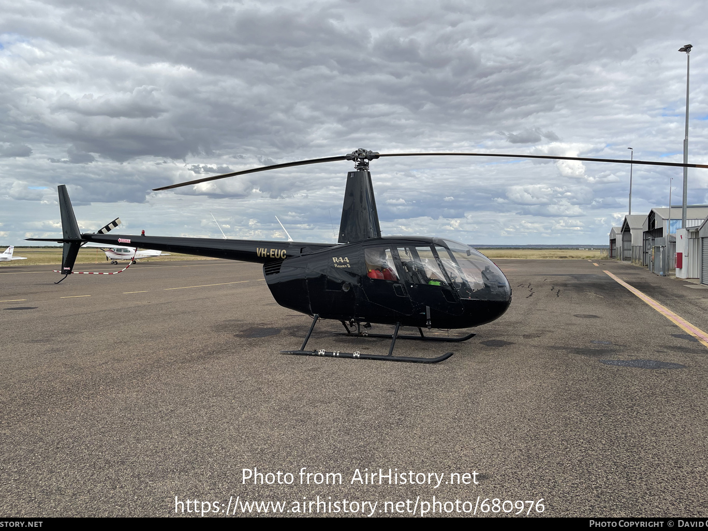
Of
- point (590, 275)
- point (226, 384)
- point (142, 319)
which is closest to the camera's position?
point (226, 384)

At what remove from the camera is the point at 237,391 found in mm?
5586

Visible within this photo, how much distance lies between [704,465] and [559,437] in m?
1.01

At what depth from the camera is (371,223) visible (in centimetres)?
836

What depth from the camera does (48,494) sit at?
3.22 m

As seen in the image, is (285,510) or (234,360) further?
(234,360)

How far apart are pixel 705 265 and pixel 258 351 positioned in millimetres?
21668

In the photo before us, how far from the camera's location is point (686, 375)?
609cm

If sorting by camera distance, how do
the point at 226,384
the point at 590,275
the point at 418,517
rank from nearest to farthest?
the point at 418,517 < the point at 226,384 < the point at 590,275

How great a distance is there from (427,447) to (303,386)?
2.19 m

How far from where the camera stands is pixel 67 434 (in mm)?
4300

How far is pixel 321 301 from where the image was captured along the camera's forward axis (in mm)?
7882

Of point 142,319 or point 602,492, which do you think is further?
point 142,319

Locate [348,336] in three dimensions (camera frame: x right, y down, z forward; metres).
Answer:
(-0.11, 1.34, 9.08)

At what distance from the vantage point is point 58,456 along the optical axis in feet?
12.5

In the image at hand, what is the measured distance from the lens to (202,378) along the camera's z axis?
243 inches

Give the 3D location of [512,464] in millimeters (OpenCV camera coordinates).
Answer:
(1188, 1491, 3611)

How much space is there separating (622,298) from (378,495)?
15019mm

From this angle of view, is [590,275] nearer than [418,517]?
No

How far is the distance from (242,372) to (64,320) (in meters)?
7.14

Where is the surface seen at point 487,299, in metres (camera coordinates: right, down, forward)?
(1.96, 0.50, 7.10)

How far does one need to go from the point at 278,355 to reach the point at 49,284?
63.1 ft

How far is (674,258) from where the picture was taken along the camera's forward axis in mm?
31378
